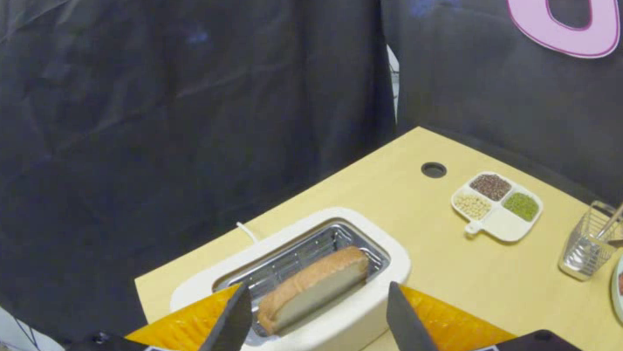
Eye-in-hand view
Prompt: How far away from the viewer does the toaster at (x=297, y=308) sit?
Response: 16.7 cm

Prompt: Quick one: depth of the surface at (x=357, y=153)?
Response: 87.7 cm

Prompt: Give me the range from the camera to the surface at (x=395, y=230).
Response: 44.8 cm

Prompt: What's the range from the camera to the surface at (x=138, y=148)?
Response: 57.6 cm

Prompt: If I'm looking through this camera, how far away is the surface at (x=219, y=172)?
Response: 70.5 cm

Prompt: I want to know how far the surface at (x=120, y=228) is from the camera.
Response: 62.4 cm

